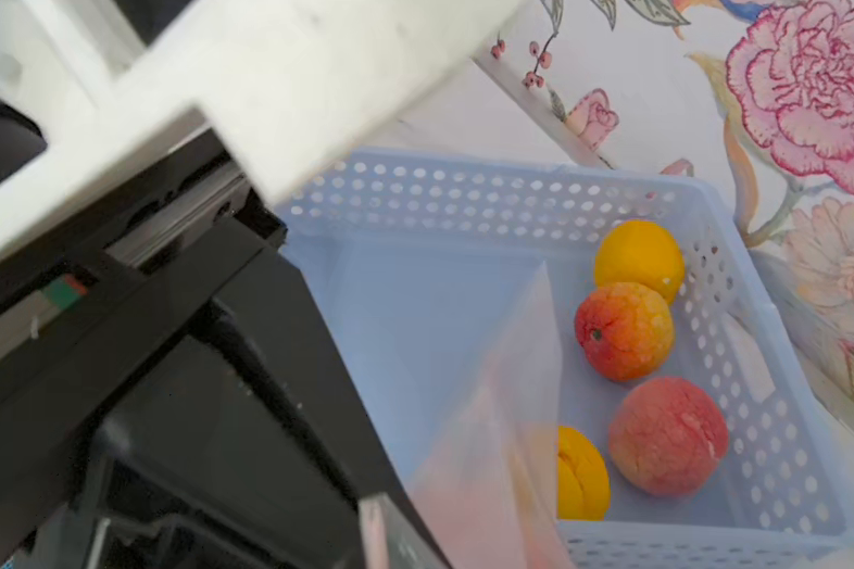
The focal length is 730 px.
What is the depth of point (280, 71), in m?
0.070
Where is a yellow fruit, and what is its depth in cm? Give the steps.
Position in the image: (638, 254)
Endpoints: (599, 247), (684, 267)
Apparent size = sqrt((684 - 599)**2 + (267 - 247)**2) = 87 px
Physical size ~ 5.9 cm
Distance = focal length * physical size / apparent size = 730 * 5.9 / 87 = 49.5 cm
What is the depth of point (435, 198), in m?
0.545
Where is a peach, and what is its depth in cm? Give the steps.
Position in the image: (667, 440)
Endpoints: (635, 486), (699, 389)
Apparent size = sqrt((699 - 635)**2 + (486 - 389)**2) = 116 px
Physical size ~ 6.8 cm
Distance = focal length * physical size / apparent size = 730 * 6.8 / 116 = 42.8 cm
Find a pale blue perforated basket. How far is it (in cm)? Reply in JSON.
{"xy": [421, 236], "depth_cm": 57.1}
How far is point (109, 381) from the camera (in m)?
0.108
